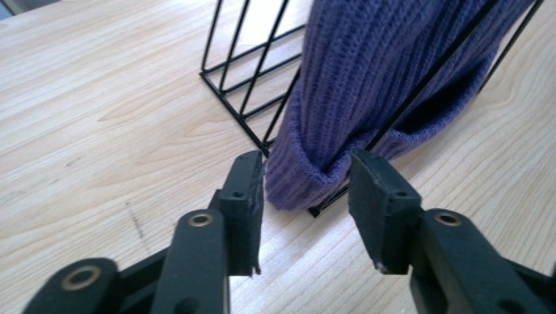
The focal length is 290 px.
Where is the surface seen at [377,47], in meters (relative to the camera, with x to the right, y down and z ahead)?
(0.038, -0.043, 0.110)

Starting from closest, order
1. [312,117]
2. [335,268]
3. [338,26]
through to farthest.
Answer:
[338,26] < [312,117] < [335,268]

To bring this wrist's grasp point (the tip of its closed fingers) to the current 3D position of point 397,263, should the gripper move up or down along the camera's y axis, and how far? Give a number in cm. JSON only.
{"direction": "down", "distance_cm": 2.2}

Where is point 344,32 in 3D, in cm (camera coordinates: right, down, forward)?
(2.5, -4.7, 10.6)

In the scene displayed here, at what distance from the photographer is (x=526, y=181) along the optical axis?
20.8cm

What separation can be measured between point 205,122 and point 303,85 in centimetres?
12.4

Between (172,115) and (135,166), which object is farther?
(172,115)

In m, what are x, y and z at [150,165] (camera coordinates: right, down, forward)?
(-0.095, 0.006, 0.210)

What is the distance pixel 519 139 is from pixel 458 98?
0.10 m

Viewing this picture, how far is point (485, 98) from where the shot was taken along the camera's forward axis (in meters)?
0.25

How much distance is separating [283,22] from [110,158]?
209 mm

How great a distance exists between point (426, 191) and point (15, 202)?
287 millimetres

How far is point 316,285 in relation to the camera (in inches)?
6.80

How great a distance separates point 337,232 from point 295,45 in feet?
0.60

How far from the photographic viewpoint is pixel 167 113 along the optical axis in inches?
9.19

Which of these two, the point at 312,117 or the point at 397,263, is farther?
the point at 312,117

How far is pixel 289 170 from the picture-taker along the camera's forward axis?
15.1 cm

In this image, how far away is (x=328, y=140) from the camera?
0.13 m

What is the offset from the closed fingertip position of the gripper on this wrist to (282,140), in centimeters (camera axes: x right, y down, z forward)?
(-0.7, -1.6, 3.5)

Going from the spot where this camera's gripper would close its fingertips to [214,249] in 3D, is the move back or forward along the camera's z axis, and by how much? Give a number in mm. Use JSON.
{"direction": "back", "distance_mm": 51}

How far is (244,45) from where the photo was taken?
274 millimetres

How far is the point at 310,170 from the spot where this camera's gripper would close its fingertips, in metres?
0.03

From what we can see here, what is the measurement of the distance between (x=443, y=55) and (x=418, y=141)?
5.8cm

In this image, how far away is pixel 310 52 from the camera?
117 millimetres

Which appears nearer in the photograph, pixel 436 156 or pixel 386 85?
pixel 386 85

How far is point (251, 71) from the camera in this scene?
0.26 meters

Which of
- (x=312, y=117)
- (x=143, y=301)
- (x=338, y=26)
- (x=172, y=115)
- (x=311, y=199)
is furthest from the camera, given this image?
(x=172, y=115)
